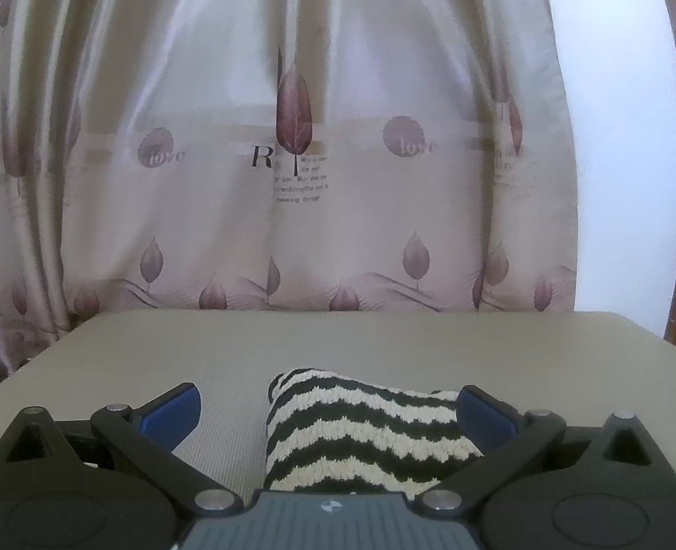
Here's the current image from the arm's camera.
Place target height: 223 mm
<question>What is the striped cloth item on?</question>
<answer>The striped cloth item is on the beige table.</answer>
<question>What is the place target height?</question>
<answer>223 mm</answer>
<question>From the camera, how far is the beige table @ (211, 353) in centimetres? Leave out the unit.</question>
<answer>54.7</answer>
<question>Distance between the beige table @ (211, 353) and the pink curtain @ (292, 155) please
(in centimetres) Leave out the unit.</question>
<answer>34.1</answer>
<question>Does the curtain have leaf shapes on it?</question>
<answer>Yes, it does.</answer>
<question>Need depth of pixel (73, 387) from the camera. (in centimetres) Leave out the unit.</question>
<answer>41.2</answer>
<question>For pixel (621, 41) and pixel (374, 510), whose distance to the camera is larger?</question>
<answer>pixel (621, 41)</answer>
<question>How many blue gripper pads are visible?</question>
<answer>Two</answer>
